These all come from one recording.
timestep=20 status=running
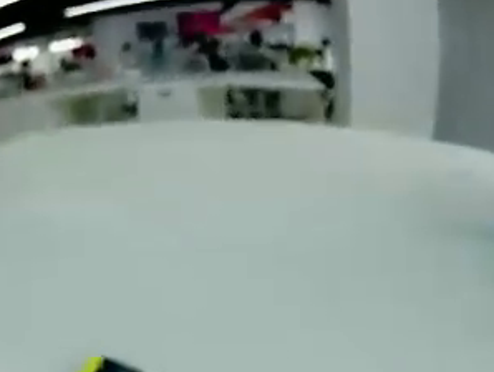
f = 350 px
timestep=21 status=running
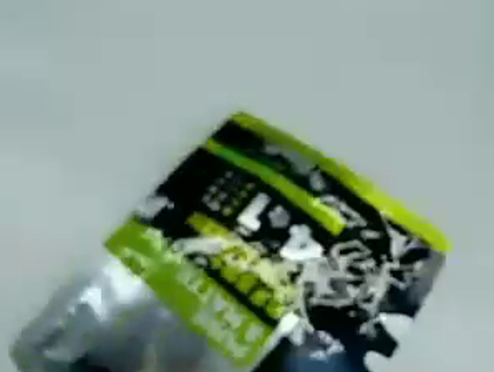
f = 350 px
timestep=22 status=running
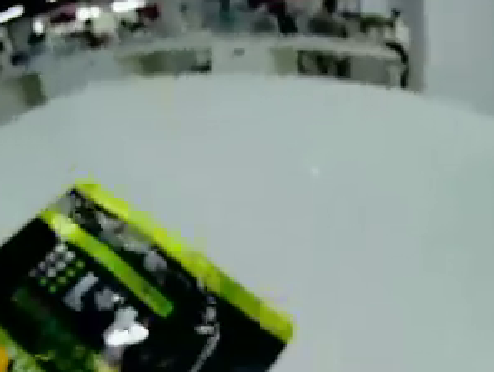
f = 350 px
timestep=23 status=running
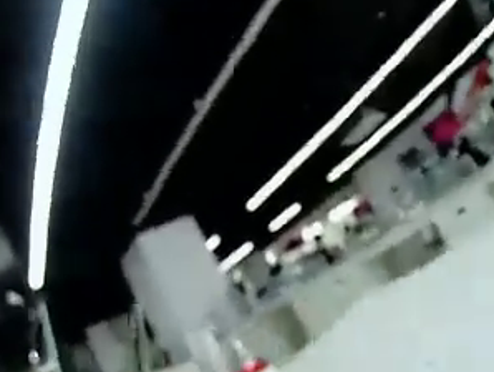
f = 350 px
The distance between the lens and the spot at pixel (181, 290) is 403.5 cm.
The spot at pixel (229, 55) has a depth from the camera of 284.5 cm.
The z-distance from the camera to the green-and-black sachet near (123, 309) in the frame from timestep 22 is 11.7 cm.
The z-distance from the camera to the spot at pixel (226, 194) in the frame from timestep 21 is 17.2 cm.
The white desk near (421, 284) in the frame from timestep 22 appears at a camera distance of 22.1 cm.
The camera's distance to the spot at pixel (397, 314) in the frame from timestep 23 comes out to 65.9 cm.
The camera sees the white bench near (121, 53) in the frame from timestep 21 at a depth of 24.2 cm.
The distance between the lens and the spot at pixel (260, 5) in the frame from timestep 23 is 255.6 cm.
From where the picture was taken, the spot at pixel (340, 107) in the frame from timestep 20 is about 266.5 cm away.
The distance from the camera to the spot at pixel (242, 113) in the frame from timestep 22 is 58.0 cm.
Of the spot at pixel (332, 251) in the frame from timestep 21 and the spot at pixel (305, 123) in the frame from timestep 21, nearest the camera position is the spot at pixel (332, 251) in the frame from timestep 21.
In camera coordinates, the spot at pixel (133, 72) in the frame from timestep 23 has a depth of 263.9 cm.
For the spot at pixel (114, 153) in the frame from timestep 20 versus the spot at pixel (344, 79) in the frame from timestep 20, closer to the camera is the spot at pixel (114, 153) in the frame from timestep 20.
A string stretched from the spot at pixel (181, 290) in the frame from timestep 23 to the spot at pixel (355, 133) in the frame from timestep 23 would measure 324.8 cm.
